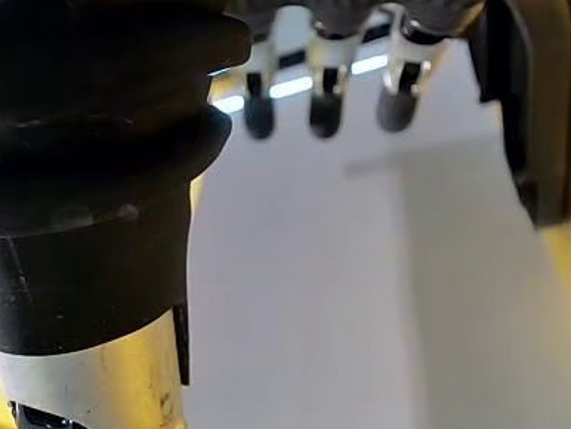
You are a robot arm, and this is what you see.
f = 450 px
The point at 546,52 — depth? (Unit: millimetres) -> 291
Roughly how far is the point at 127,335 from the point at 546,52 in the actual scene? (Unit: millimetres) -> 321
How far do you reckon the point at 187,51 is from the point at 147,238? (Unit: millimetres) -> 26
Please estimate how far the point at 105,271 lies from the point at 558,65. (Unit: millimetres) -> 326
